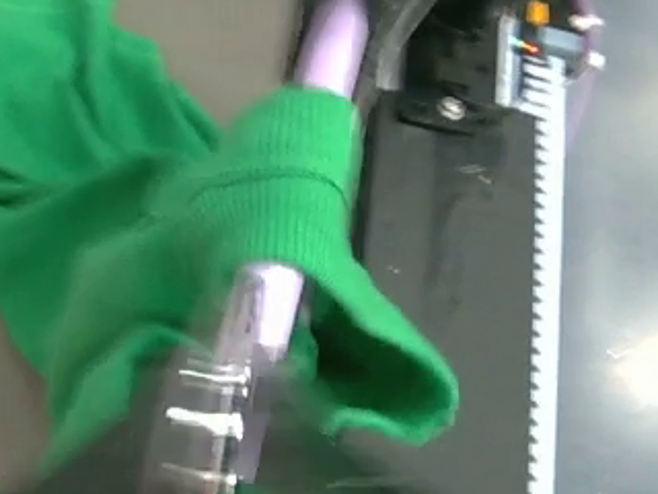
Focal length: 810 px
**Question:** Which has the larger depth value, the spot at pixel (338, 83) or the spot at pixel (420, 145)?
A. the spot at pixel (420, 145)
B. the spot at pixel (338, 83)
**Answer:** A. the spot at pixel (420, 145)

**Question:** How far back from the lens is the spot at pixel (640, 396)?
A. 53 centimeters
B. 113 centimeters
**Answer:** A. 53 centimeters

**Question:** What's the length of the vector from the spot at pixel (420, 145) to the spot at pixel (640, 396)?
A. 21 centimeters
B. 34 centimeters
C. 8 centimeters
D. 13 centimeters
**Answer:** A. 21 centimeters

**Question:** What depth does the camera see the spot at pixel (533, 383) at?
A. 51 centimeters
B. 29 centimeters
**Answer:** A. 51 centimeters

